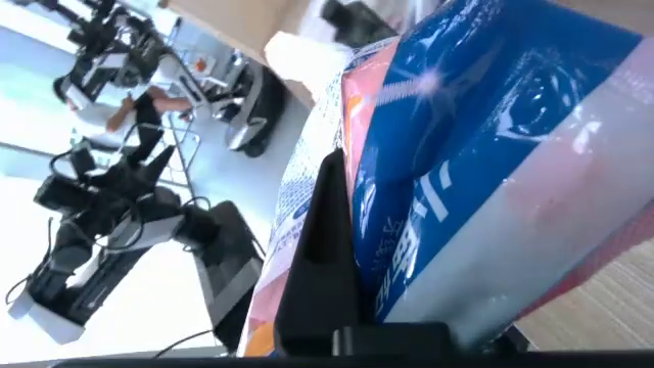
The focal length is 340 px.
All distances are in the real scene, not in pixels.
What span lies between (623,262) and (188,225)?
2.213 feet

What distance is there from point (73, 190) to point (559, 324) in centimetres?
70.4

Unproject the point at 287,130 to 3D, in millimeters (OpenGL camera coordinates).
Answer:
(-241, 326, -2104)

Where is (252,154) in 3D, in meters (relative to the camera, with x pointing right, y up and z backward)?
(-0.481, 0.181, -2.206)

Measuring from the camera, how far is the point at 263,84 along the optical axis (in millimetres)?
2043

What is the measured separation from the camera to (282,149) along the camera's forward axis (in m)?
2.080

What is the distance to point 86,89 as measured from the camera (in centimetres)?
174.7

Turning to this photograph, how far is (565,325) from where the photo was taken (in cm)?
29.6

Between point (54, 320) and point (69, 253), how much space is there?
0.493ft

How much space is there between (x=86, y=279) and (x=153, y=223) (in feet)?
0.581

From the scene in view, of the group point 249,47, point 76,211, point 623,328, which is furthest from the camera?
point 249,47

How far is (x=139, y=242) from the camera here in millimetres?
628

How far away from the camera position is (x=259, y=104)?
2.052 metres

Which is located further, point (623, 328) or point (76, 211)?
point (76, 211)

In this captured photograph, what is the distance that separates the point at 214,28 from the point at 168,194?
440 mm

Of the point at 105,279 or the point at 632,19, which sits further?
the point at 105,279

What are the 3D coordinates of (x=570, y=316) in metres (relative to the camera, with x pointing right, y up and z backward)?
(0.217, -0.119, -0.295)

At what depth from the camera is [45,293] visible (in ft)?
2.026

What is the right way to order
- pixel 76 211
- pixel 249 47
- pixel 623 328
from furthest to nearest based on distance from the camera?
1. pixel 249 47
2. pixel 76 211
3. pixel 623 328

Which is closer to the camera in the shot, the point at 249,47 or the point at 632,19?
the point at 632,19

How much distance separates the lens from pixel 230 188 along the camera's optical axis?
2.366m

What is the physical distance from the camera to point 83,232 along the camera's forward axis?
1.945 feet

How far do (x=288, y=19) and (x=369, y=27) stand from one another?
1.505ft
